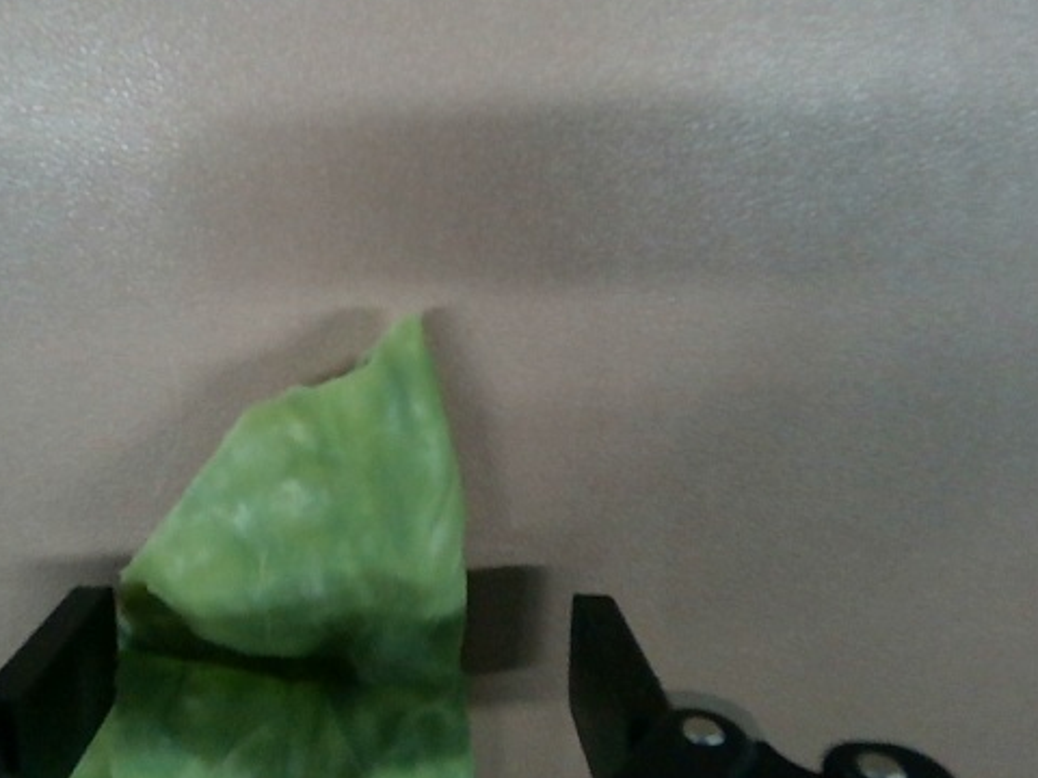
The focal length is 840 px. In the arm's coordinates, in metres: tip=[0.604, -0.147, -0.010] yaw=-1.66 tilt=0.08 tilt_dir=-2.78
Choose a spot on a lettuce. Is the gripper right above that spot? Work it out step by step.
Lettuce: pixel (314, 593)
Where the gripper would land: (343, 639)
Offset right in the picture: about -0.003 m
Offset up in the picture: about 0.023 m
Picture right, in the arm's axes = (cos(yaw), sin(yaw)) = (cos(-1.66), sin(-1.66)) = (-0.089, -0.996)
Picture up, in the arm's axes = (-sin(yaw), cos(yaw)) = (0.996, -0.089)
Move = offset right * picture right + offset up * picture up = -0.003 * (-0.089, -0.996) + 0.023 * (0.996, -0.089) = (0.023, 0.001) m
Goal = tip + move = (0.604, -0.147) + (0.023, 0.001) = (0.627, -0.146) m
Distance to move = sqrt(0.023^2 + 0.001^2) = 0.023 m
Lined up (within 0.02 m)? 0.023 >= 0.02, so no
